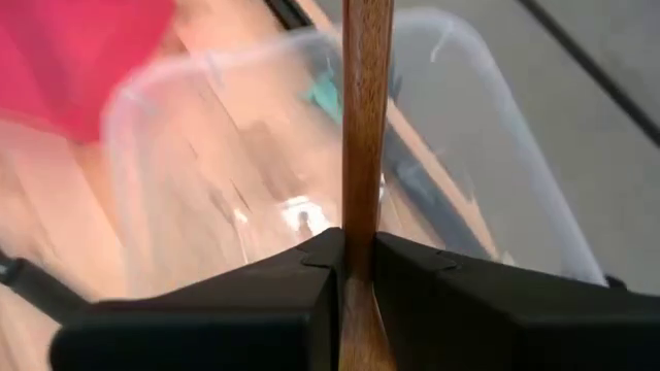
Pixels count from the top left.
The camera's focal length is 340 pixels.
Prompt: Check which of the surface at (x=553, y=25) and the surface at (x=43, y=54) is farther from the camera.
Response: surface at (x=553, y=25)

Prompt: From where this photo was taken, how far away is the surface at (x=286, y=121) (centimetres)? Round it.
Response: 31

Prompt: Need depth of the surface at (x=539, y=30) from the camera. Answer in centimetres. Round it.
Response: 148

